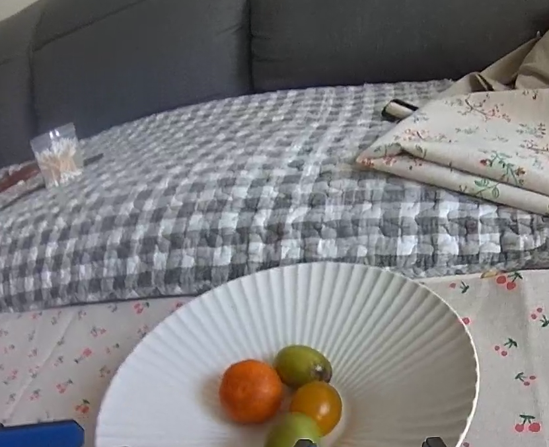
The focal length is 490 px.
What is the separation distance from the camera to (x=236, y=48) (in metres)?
0.922

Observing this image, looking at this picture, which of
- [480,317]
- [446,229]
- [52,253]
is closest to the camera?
[480,317]

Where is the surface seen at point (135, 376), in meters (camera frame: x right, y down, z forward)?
(-0.090, 0.091, 0.293)

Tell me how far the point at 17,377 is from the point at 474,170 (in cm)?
43.8

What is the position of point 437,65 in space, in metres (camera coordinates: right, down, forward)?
(0.245, -0.263, 0.734)

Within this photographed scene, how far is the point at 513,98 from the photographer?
489 mm

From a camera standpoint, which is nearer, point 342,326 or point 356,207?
point 342,326

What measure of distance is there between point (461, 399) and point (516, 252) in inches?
6.04

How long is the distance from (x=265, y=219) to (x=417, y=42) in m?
0.485

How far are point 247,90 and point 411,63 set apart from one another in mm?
329

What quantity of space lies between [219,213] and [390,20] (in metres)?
0.505

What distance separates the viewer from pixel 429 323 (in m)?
0.266

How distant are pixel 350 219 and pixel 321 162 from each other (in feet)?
0.338

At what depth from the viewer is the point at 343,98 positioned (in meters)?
0.740

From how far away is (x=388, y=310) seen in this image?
292mm

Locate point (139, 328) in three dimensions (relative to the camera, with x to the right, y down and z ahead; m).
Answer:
(-0.117, 0.084, 0.405)

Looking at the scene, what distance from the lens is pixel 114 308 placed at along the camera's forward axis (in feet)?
1.451

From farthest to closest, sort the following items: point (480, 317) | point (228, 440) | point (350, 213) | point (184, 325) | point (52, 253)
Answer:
point (52, 253), point (350, 213), point (184, 325), point (480, 317), point (228, 440)

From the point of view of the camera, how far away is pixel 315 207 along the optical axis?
1.344ft

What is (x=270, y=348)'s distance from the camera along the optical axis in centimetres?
31.3

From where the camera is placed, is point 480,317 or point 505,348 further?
point 480,317

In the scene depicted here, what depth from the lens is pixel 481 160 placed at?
0.365 metres
